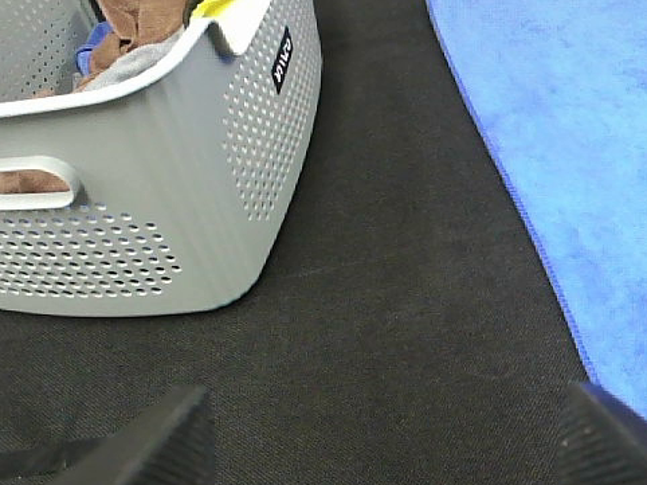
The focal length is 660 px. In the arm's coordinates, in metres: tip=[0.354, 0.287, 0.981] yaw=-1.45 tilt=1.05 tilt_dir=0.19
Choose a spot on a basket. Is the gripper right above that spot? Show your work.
Basket: at (179, 159)
Going straight down, the gripper lands: below the image
Gap right in the image ~ -0.125 m
Gap up in the image ~ 0.221 m
Image right, in the arm's axes = (cos(yaw), sin(yaw)) = (cos(-1.45), sin(-1.45)) = (0.121, -0.993)
Image up, in the arm's axes = (-sin(yaw), cos(yaw)) = (0.993, 0.121)
Move = gap right * image right + gap up * image up = -0.125 * (0.121, -0.993) + 0.221 * (0.993, 0.121) = (0.204, 0.151) m
Target = tip + move = (0.354, 0.287) + (0.204, 0.151) = (0.558, 0.438) m
Length of the move = sqrt(0.204**2 + 0.151**2) = 0.254 m
Lined up (within 0.02 m)? 0.254 >= 0.02, so no
